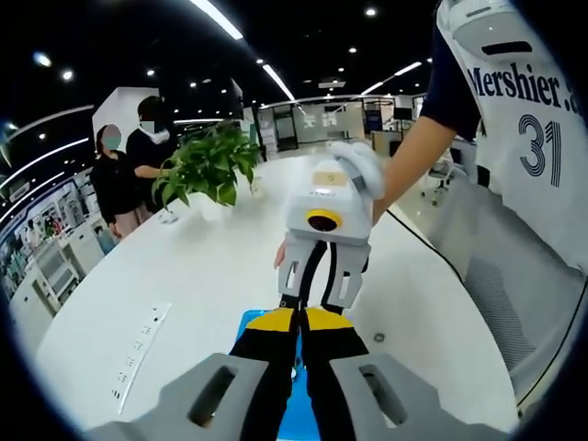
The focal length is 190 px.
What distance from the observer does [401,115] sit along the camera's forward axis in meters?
3.734

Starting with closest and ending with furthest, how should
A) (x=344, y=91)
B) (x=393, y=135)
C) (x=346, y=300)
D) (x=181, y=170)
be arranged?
(x=346, y=300)
(x=181, y=170)
(x=393, y=135)
(x=344, y=91)

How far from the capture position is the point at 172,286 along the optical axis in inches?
16.10

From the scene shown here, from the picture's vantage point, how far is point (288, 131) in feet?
18.107

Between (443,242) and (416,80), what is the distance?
5913mm

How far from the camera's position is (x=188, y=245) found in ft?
1.924

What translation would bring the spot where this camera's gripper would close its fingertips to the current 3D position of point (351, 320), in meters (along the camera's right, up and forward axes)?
(0.089, -0.107, 0.170)

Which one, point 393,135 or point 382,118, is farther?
point 382,118

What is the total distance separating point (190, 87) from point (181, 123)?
1.195 metres

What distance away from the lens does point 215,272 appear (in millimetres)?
449

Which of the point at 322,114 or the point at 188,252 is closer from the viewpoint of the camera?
the point at 188,252

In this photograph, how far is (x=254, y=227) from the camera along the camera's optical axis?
2.100 ft

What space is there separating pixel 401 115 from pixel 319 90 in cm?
262.9

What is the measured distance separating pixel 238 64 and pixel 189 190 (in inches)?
153.61

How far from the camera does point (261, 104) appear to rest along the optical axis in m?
5.139

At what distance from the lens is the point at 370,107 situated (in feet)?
16.631

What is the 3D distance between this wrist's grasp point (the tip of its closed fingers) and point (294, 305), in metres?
0.067

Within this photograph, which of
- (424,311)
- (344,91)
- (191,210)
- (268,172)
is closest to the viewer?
(424,311)

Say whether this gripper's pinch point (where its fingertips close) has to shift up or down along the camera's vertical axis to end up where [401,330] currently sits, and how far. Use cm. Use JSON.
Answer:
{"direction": "down", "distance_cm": 11.7}

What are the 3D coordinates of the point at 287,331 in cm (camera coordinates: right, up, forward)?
(-0.5, -5.4, 8.5)

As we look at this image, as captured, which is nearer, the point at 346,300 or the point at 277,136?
the point at 346,300

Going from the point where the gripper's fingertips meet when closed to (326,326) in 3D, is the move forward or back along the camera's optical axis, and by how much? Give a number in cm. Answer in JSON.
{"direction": "back", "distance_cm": 3.0}

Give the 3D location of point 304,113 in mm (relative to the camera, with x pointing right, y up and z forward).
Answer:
(249, 3326, 5299)

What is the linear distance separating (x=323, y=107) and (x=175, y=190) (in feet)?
19.394

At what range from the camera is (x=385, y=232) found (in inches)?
19.54

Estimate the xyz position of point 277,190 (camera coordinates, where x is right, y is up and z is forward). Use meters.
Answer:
(-0.093, 0.155, 0.958)

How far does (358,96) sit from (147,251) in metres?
6.519
